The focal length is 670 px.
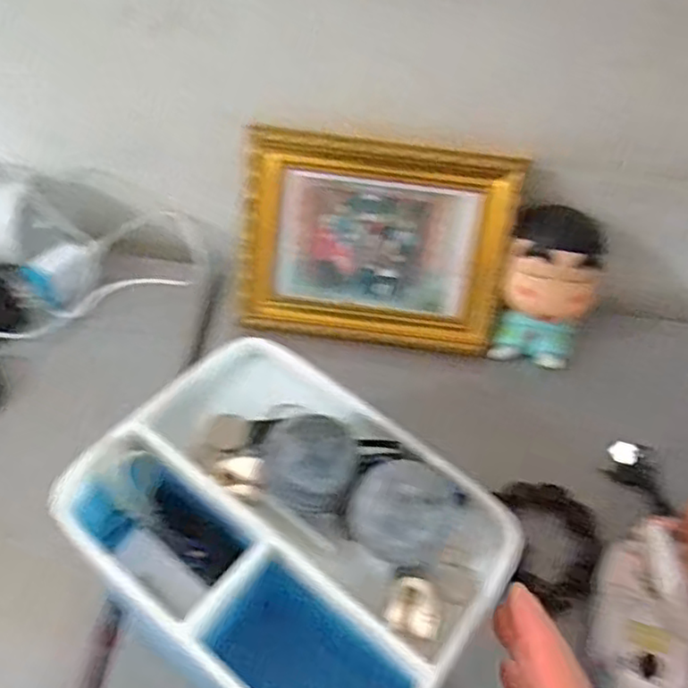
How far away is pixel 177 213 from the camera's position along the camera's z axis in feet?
1.908

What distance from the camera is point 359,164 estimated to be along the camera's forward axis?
0.503 metres

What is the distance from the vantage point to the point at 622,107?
0.469 metres

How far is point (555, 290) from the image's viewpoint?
1.623 ft

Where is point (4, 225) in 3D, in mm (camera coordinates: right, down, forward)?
(-266, -93, 527)

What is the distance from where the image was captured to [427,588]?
1.089 feet

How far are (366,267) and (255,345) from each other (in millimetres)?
154

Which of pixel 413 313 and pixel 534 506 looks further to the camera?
pixel 413 313

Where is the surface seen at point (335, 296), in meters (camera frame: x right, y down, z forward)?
(-0.007, -0.038, 0.541)

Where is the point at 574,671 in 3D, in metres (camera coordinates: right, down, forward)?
(0.102, 0.145, 0.298)

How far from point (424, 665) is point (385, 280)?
0.303m

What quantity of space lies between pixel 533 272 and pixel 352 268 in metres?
0.139

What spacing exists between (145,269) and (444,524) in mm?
361

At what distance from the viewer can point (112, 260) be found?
56.2cm

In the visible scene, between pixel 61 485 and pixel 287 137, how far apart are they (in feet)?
0.940

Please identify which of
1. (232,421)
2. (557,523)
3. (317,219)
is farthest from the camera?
(317,219)

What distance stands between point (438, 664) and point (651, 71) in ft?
1.300

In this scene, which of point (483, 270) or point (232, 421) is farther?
point (483, 270)

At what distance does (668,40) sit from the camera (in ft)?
1.450

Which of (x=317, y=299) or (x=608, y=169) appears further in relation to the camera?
(x=317, y=299)

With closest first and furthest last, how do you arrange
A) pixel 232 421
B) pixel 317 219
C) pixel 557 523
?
pixel 232 421 < pixel 557 523 < pixel 317 219

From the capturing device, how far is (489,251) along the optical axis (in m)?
0.516

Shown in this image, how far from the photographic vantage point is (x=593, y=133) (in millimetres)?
482
